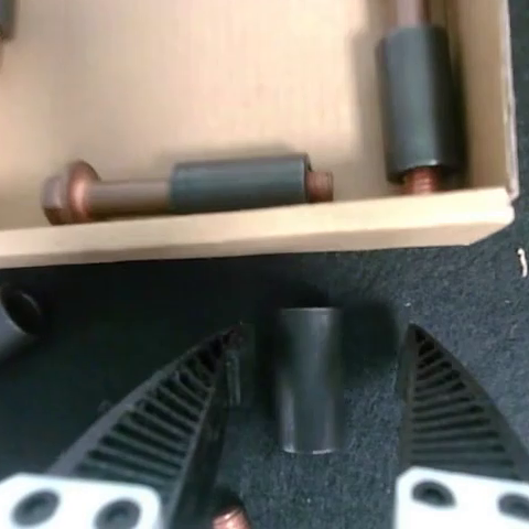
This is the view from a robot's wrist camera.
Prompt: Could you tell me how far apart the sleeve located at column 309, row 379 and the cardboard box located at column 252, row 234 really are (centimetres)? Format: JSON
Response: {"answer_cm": 4.7}

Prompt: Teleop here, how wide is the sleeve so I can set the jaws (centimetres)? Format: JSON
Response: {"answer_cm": 1.8}

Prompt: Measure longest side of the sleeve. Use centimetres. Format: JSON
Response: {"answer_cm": 3.8}

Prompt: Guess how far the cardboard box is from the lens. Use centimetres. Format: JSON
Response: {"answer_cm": 10.1}

